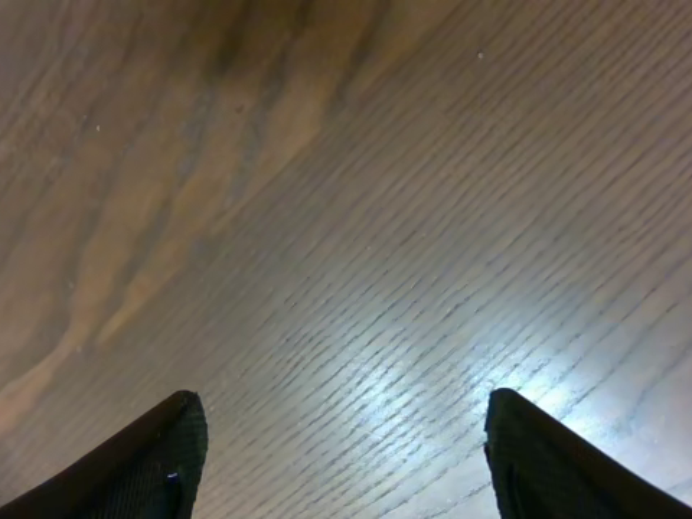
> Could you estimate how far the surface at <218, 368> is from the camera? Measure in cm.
20.6 cm, roughly.
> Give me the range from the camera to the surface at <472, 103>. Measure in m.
Approximately 0.166 m.
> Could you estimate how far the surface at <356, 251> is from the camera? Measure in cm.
Looks like 18.5 cm.
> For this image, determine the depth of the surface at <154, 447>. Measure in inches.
About 3.1 in.
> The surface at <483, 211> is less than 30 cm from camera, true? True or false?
true
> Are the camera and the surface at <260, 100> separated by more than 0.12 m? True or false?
true
